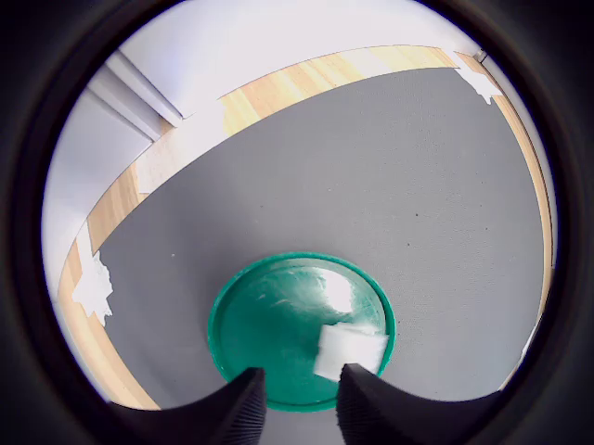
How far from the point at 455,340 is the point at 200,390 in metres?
0.15

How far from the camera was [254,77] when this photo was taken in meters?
0.12

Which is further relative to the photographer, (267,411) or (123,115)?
(267,411)

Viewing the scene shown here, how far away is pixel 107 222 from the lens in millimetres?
116

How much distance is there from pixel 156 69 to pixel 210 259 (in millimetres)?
97

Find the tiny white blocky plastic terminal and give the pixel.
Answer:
(349, 350)

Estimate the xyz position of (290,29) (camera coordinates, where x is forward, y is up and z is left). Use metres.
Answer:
(0.084, 0.098, 0.005)

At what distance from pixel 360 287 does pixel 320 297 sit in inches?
0.69

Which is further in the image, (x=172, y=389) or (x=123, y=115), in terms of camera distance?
(x=172, y=389)

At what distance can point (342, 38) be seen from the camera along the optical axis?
0.347 ft

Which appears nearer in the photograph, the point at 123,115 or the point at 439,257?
the point at 123,115

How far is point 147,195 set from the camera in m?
0.12

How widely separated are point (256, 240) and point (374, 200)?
55mm

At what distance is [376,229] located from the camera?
0.376 ft

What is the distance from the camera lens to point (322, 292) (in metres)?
0.11

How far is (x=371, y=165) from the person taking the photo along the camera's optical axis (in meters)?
0.12

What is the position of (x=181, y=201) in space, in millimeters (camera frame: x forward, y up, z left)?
(116, 14, 58)

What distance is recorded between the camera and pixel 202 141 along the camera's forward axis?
0.12m
